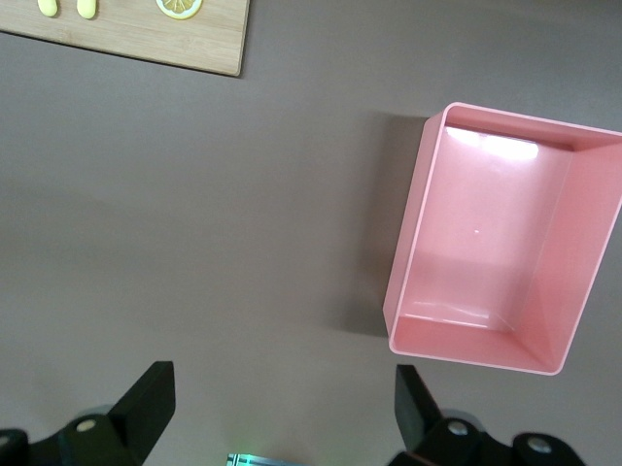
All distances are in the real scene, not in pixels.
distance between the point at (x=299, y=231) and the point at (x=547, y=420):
537 mm
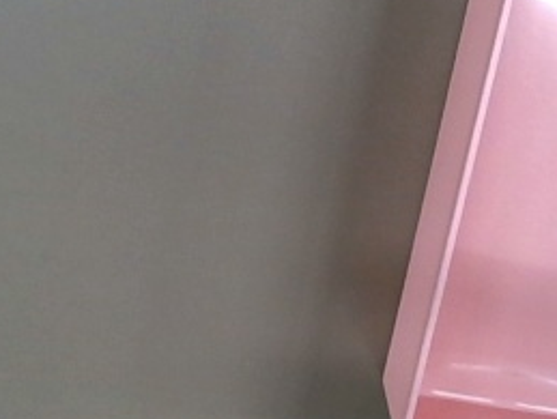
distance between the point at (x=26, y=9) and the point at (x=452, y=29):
271 mm
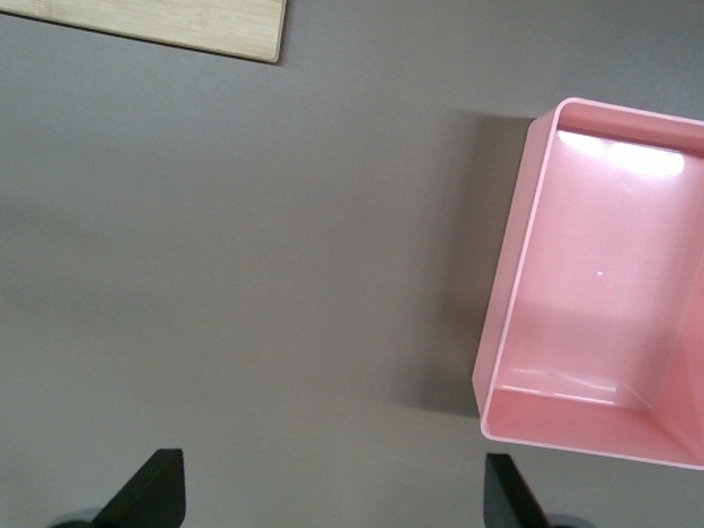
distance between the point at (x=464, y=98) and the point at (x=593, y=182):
163 mm
